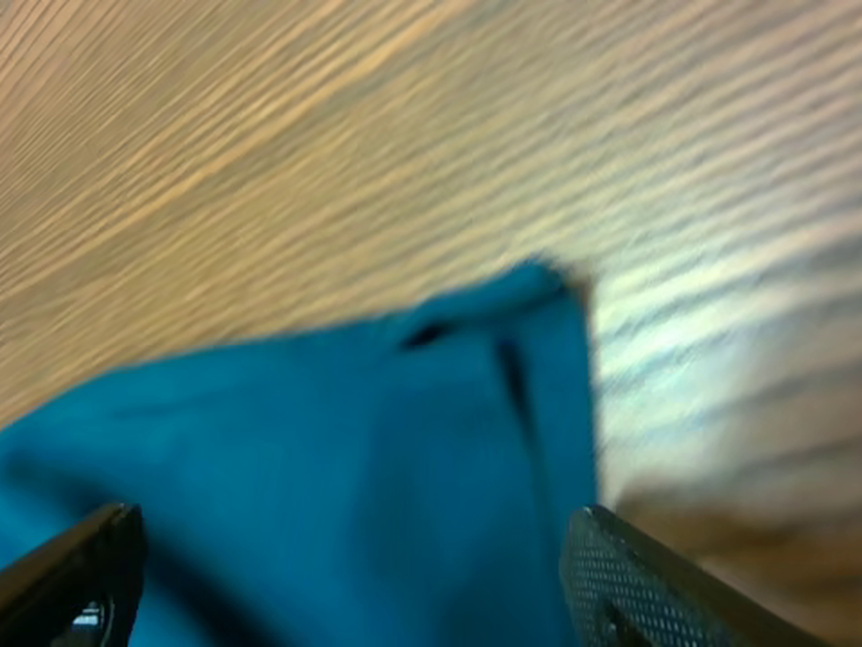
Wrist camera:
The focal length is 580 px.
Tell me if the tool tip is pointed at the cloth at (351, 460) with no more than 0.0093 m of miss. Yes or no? No
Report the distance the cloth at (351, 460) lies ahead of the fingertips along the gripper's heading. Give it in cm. Around 4.8 cm to go.
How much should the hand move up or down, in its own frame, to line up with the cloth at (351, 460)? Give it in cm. You'd move 2.3 cm down.
